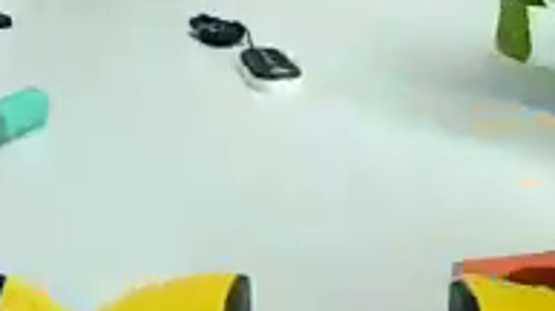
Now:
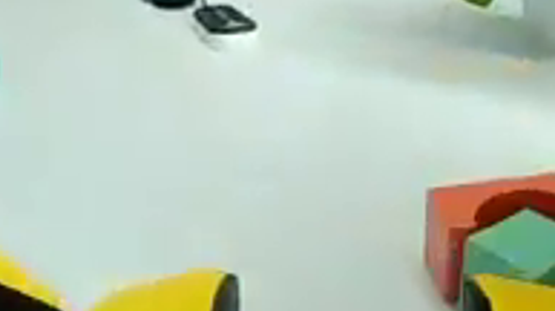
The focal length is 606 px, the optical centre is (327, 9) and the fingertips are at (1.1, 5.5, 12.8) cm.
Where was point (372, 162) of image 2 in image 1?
[406, 219]
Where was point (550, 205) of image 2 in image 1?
out of view
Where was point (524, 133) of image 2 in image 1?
[552, 195]
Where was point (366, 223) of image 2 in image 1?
[398, 286]
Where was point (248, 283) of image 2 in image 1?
[262, 295]
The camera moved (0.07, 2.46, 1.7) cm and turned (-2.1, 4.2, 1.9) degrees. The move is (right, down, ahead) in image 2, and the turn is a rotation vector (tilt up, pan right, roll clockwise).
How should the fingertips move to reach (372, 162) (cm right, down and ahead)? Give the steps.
Match in image 1: (406, 219)
Lens distortion: too large to triangulate
Estimated depth ≈ 28.9 cm
Right of the camera ≈ 2.2 cm
Down from the camera ≈ 7.5 cm
Offset = (right, down, depth) − fingertips = (2.2, 7.5, 28.9) − (1.1, 5.5, 12.8) = (1.1, 2.0, 16.1) cm
Between the fingers? no
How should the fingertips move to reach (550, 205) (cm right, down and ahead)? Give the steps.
Match in image 1: out of view, so can't triangulate
Estimated depth ≈ 18.6 cm
Right of the camera ≈ 7.5 cm
Down from the camera ≈ 6.6 cm
Offset = (right, down, depth) − fingertips = (7.5, 6.6, 18.6) − (1.1, 5.5, 12.8) = (6.4, 1.1, 5.8) cm
Between the fingers? no
